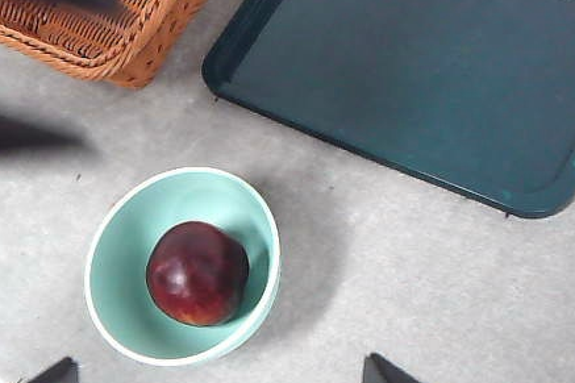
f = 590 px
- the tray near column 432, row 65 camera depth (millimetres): 390
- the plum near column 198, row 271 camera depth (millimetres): 331
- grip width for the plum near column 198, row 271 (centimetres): 5.9
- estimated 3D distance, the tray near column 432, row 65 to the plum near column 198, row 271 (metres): 0.209
